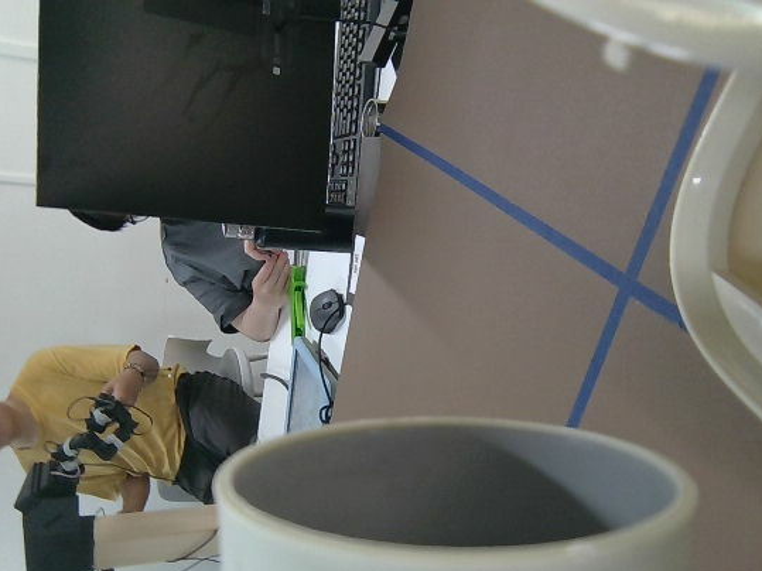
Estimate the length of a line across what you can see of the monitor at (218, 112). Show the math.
Real size ≈ 31.4 cm
Edge pixels: (36, 109), (329, 115)
Apparent size = √((329 - 36)² + (115 - 109)²) = 293 px
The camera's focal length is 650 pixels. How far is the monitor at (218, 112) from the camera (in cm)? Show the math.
Depth = focal length × real size / apparent size = 650 × 31.4 / 293 = 69.7 cm
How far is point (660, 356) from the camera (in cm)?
37.3
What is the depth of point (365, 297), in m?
0.77
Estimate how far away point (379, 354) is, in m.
0.73
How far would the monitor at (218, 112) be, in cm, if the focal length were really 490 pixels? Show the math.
Depth = focal length × real size / apparent size = 490 × 31.4 / 293 = 52.5 cm
